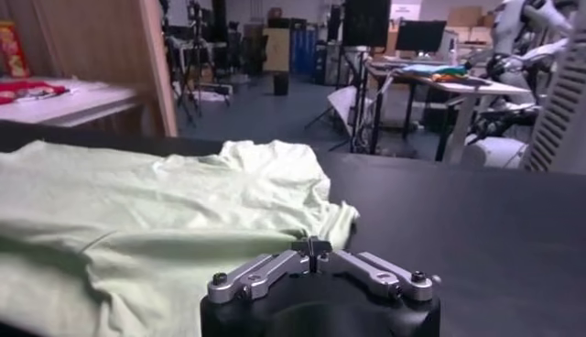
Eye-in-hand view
1. Quick check: how far is the T-shirt near x=155, y=220 from pixel x=331, y=87?
Around 6002 mm.
2. Quick check: how far is pixel x=322, y=207 from pixel x=447, y=36?
Around 4606 mm.
3. Quick check: how far is pixel x=549, y=185 from pixel x=127, y=47?
Around 1595 mm.
4. Quick check: how far is pixel x=110, y=54 from pixel x=516, y=319?
Around 1676 mm.
5. Estimate depth: the T-shirt near x=155, y=220.
Around 338 mm.
